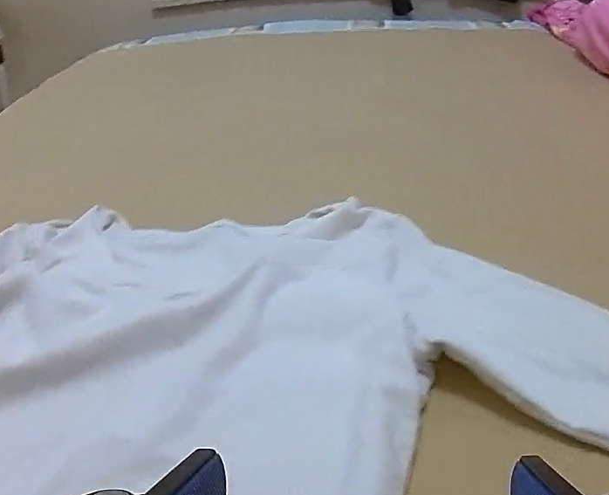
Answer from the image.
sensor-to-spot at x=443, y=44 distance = 1.37m.
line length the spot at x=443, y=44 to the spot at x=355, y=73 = 0.33m.
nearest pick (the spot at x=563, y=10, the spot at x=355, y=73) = The spot at x=355, y=73.
